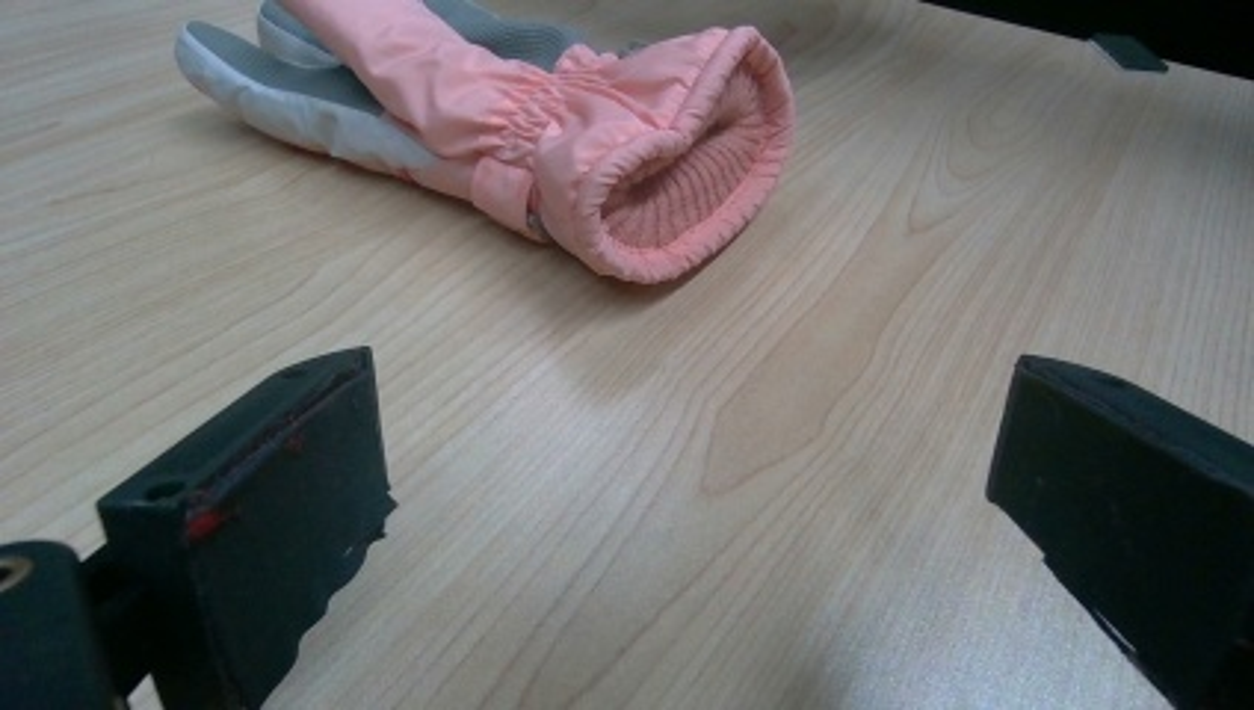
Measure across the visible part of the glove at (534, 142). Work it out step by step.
Physical size ≈ 19.0 cm
Edges: (243, 117), (782, 164)
Size in pixels = √((782 − 243)² + (164 − 117)²) = 541 px
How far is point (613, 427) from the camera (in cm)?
15.2
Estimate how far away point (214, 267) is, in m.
0.187
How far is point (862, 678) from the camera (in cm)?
11.4
